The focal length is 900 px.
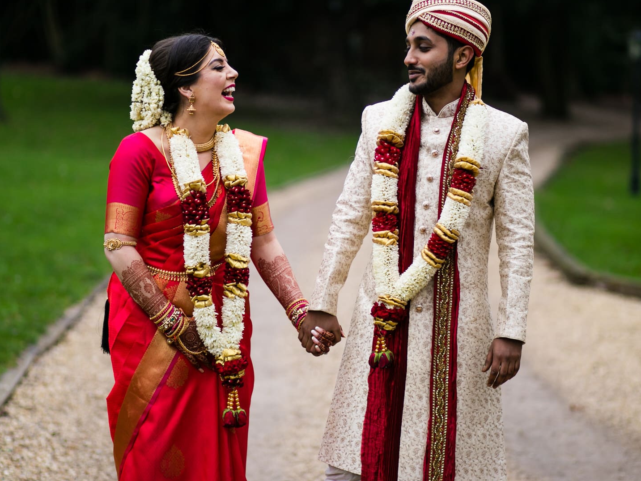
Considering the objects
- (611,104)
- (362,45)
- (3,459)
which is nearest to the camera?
(3,459)

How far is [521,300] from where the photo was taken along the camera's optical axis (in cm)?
325

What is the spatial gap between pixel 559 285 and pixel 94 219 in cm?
624

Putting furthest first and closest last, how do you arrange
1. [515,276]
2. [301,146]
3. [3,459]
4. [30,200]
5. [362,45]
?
[362,45]
[301,146]
[30,200]
[3,459]
[515,276]

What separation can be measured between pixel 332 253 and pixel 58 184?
12.6 m

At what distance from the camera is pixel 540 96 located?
38144mm

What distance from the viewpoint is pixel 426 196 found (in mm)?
3385

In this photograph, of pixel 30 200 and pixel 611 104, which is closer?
pixel 30 200

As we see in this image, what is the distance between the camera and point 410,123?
11.3 feet

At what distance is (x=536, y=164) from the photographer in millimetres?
21488

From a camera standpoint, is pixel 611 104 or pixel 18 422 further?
pixel 611 104

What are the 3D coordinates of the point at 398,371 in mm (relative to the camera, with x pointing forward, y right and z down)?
(3322, 290, 483)

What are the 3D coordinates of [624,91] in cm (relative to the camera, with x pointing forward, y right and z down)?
(4951, 1671, -816)

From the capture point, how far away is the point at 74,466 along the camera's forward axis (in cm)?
478

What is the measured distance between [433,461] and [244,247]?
1.07m

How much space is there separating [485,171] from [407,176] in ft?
0.95

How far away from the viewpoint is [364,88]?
29.9 metres

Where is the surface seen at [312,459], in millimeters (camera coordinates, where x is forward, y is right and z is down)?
(5107, -44, 1249)

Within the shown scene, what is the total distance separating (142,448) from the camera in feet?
10.8

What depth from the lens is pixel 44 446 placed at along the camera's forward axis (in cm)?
498

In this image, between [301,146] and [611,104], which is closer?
[301,146]

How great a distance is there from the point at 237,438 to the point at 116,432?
46 cm

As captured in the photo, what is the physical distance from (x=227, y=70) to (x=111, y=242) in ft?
2.61
